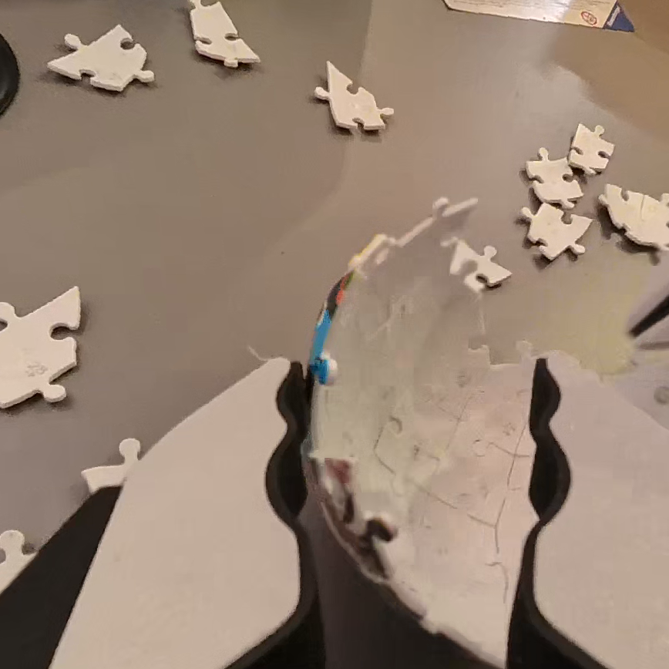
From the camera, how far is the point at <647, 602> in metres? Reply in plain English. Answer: 0.06 m.
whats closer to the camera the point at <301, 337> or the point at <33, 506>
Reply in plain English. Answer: That's the point at <33, 506>.
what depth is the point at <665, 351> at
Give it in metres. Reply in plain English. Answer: Depth: 0.26 m.
